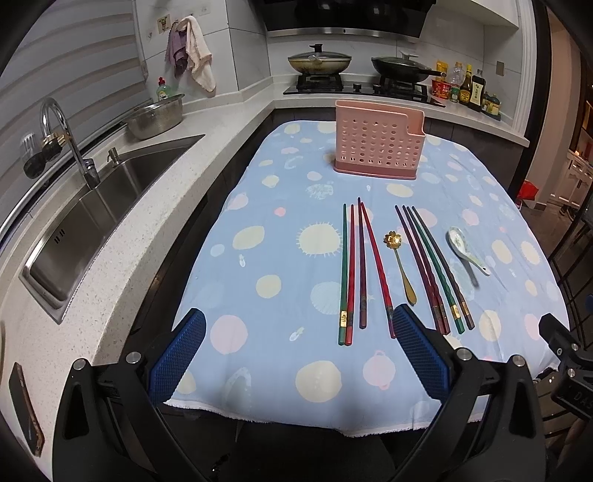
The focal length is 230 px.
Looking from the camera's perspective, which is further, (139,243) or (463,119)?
(463,119)

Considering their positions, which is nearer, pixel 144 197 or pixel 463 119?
pixel 144 197

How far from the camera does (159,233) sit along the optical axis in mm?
283

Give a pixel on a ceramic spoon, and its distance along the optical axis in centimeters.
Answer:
(465,250), 28.9 centimeters

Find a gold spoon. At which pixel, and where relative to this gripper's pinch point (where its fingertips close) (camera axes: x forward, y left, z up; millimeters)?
[400,265], offset (160, -143, 0)

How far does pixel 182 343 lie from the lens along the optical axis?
0.264 ft

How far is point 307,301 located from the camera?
266 millimetres

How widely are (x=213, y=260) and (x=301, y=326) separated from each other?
0.532ft

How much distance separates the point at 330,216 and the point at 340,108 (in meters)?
0.203

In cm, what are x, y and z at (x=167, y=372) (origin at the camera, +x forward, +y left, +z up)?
(6.5, 4.9, -5.0)

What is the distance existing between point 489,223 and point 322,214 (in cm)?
34.2

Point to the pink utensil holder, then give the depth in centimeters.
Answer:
[378,147], 39.8 centimeters

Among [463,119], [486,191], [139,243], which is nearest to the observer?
[139,243]

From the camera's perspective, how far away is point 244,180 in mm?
451

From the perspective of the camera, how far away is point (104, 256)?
250mm

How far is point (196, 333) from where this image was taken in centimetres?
9.5

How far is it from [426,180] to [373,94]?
2.035ft

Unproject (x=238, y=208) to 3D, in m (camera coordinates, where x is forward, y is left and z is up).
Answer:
(0.388, 0.103, 0.056)

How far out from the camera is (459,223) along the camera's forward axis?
1.103 ft

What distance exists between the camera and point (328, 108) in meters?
0.797
